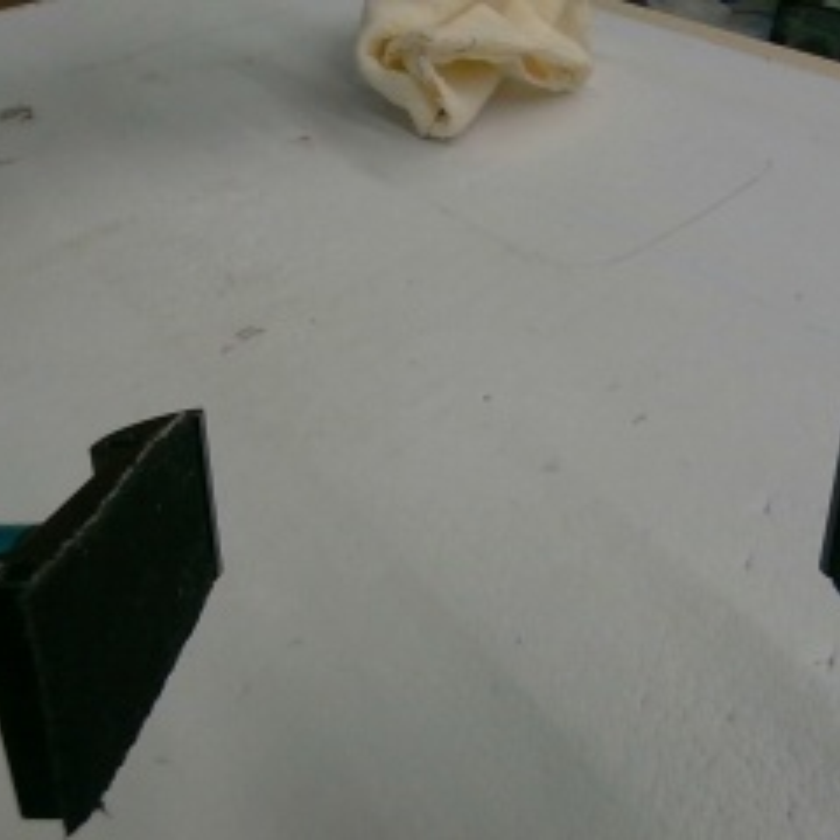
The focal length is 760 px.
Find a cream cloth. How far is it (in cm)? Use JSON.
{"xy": [442, 47], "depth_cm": 32.6}
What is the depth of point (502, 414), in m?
0.22
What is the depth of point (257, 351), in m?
0.24
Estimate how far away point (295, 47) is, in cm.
44.2
